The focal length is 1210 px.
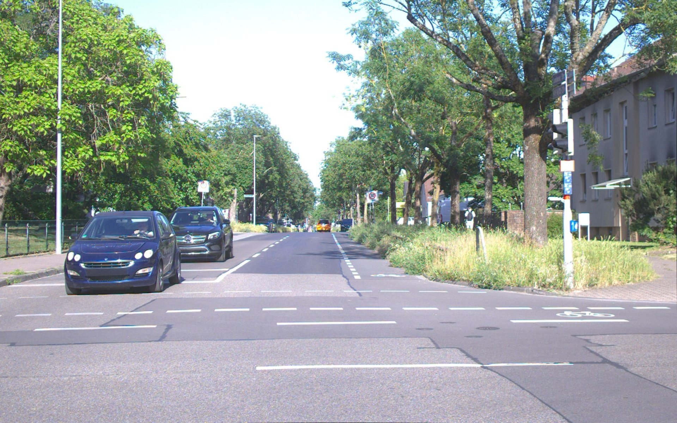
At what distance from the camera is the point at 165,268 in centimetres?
2116

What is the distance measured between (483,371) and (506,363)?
450 mm

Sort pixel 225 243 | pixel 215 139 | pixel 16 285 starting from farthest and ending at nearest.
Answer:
pixel 215 139 > pixel 225 243 > pixel 16 285

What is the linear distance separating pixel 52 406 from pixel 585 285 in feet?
45.3

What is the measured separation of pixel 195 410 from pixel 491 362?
3.66 meters

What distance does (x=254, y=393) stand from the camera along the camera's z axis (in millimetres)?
9773

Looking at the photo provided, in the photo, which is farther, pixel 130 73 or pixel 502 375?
pixel 130 73

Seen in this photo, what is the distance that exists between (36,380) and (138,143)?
107 ft

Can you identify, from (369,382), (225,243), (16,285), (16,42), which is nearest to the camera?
(369,382)

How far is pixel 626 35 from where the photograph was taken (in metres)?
26.8

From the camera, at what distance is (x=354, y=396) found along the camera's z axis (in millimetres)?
9555

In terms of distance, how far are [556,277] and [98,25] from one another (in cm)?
2488

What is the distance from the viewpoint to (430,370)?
36.3 ft

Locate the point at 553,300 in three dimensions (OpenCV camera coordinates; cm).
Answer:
(348, 149, 1930)

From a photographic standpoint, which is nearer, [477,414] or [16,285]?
[477,414]

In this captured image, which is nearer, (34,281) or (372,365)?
(372,365)

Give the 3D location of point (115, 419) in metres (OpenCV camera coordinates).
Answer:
(-1.56, 1.49, 8.52)

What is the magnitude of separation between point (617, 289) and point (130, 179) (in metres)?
36.8

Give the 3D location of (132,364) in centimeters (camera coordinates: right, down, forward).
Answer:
(-193, 149, 1147)

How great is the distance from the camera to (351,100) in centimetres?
6334

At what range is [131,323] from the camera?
15581 millimetres

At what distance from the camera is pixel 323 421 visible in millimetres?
8477

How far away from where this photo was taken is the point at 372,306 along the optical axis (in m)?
17.8
